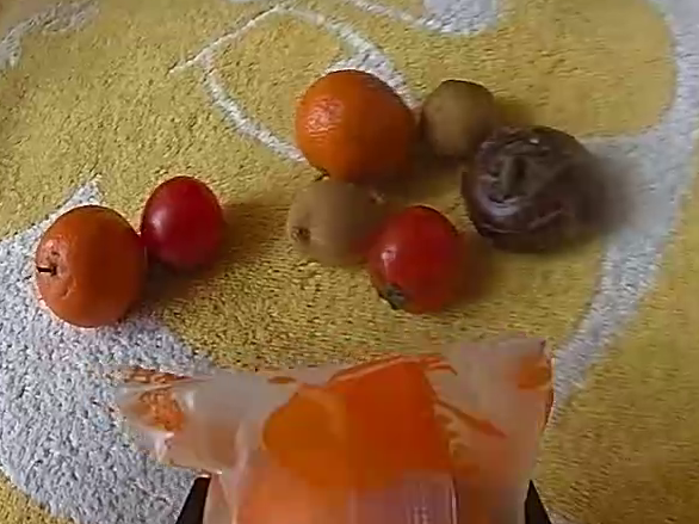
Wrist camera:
For a vector drawn from the orange at column 354, row 128 to the red fruit at column 183, row 226 in image coordinates, does its horizontal component point right or left?
A. right B. left
B. left

A mislabeled point sits on the red fruit at column 183, row 226 although it was supposed to mark the orange at column 354, row 128. Is the mistake an offset to the left or right?
A. left B. right
A. left

